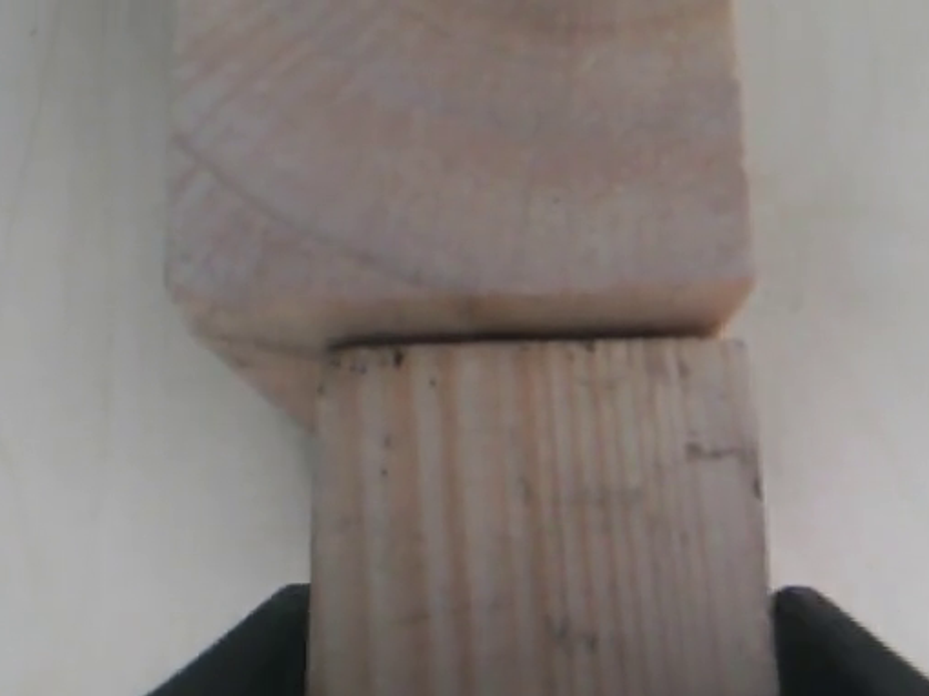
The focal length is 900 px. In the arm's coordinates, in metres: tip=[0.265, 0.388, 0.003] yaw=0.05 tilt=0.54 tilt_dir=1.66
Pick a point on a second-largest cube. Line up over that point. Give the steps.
Second-largest cube: at (459, 164)
Going straight down, the gripper lands at: (541, 639)
Error right in the image ≈ -0.009 m
Error up in the image ≈ 0.049 m
Image right, in the arm's axes = (cos(yaw), sin(yaw)) = (cos(0.05), sin(0.05)) = (0.999, 0.050)
Image up, in the arm's axes = (-sin(yaw), cos(yaw)) = (-0.050, 0.999)
Move = error right × image right + error up × image up = -0.009 × (0.999, 0.050) + 0.049 × (-0.050, 0.999) = (-0.011, 0.049) m
Goal = tip + move = (0.265, 0.388) + (-0.011, 0.049) = (0.254, 0.437) m
Length of the move = √((-0.011)² + 0.049²) = 0.050 m
Lined up before moving (within 0.02 m)? 0.050 ≥ 0.02, so no
